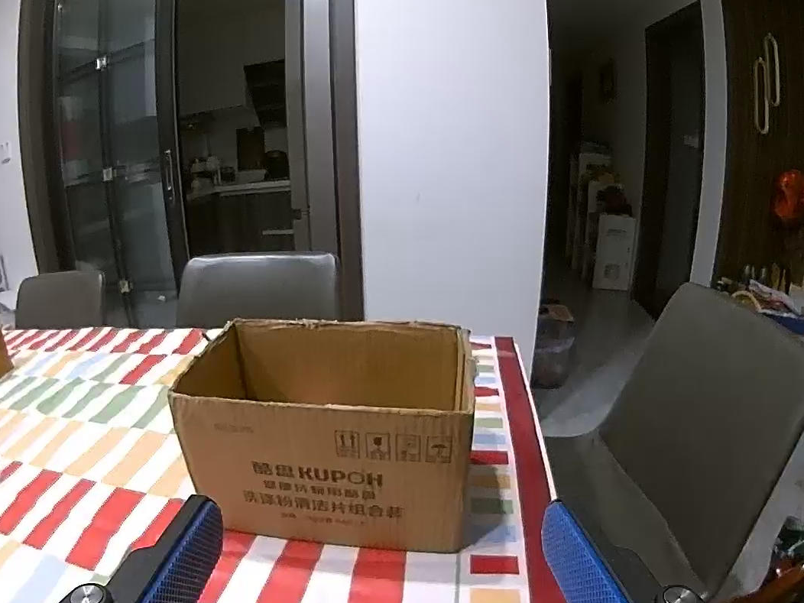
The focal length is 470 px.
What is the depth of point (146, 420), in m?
0.572
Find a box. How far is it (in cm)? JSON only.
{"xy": [331, 432], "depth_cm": 32.5}
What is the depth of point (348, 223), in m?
1.485
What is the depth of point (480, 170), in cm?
134.6
